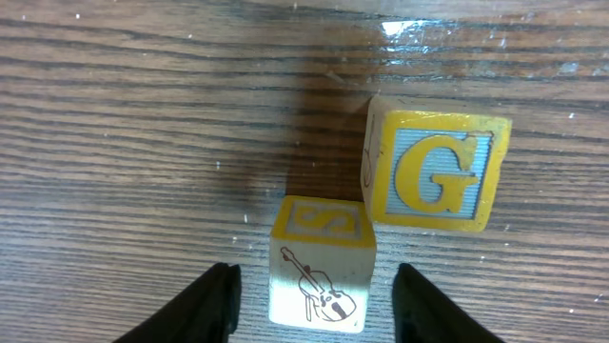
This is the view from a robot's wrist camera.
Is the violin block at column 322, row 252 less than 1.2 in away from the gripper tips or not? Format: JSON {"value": true}
